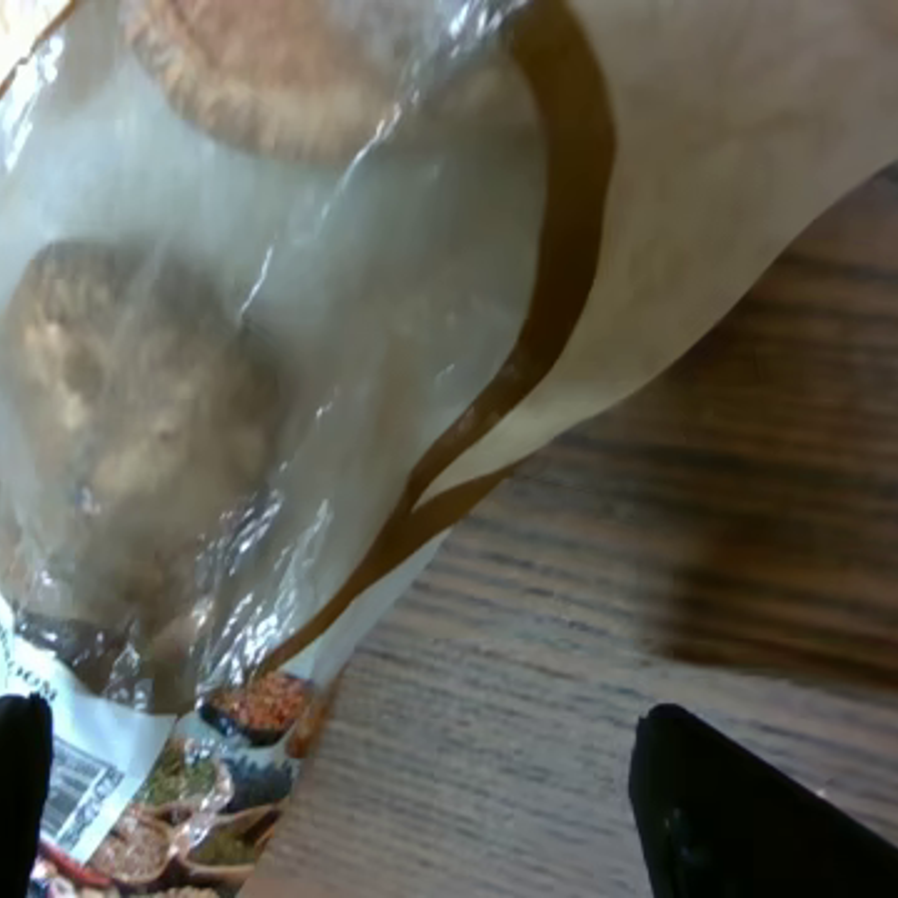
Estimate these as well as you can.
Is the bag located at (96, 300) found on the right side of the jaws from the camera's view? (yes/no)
no
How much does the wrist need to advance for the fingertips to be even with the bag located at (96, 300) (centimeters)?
2.4 cm
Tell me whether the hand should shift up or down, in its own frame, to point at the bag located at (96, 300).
up
